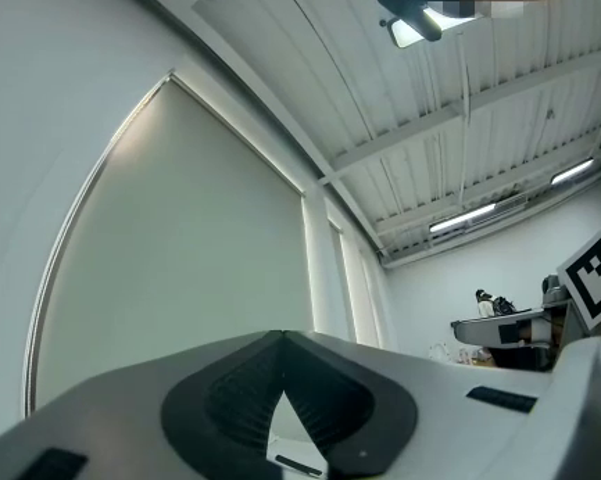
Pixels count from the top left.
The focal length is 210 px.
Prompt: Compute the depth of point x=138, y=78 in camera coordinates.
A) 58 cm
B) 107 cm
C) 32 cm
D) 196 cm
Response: A

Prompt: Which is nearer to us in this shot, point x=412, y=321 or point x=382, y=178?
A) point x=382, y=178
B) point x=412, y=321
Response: A

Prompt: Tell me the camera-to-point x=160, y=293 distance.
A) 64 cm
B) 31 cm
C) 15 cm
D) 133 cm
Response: A

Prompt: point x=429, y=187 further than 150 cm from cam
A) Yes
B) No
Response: A

